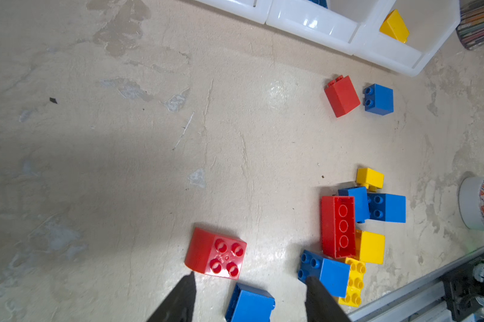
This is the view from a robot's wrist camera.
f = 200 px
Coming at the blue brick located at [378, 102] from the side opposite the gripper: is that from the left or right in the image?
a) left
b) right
b)
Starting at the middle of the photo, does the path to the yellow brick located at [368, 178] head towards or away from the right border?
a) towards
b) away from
a)
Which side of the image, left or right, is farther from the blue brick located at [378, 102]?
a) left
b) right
a)
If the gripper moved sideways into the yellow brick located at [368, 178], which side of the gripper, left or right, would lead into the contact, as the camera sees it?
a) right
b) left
a)
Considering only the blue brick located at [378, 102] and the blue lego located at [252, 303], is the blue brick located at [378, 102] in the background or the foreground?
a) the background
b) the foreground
a)
